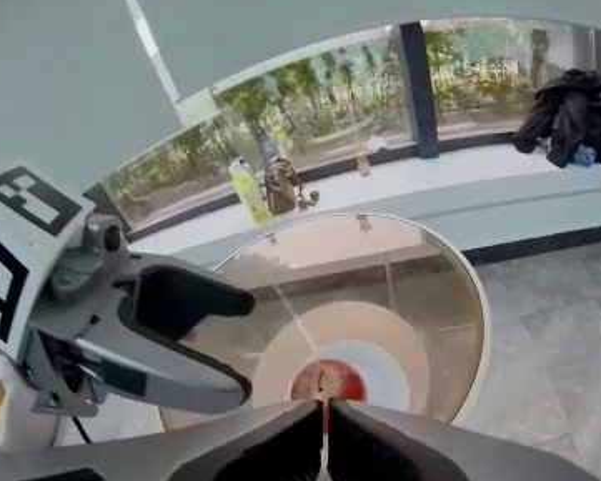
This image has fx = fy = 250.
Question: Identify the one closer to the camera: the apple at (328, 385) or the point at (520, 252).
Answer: apple at (328, 385)

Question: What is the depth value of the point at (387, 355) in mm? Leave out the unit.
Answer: 301

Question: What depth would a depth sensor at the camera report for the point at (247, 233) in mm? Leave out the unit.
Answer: 958

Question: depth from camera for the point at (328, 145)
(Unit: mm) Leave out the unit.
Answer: 1110

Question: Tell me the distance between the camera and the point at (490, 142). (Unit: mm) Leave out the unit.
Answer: 904

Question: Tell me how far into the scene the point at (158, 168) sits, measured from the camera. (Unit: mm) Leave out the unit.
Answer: 1270

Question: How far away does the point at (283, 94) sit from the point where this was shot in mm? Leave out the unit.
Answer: 1007

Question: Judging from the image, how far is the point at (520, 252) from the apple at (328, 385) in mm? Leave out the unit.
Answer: 1100

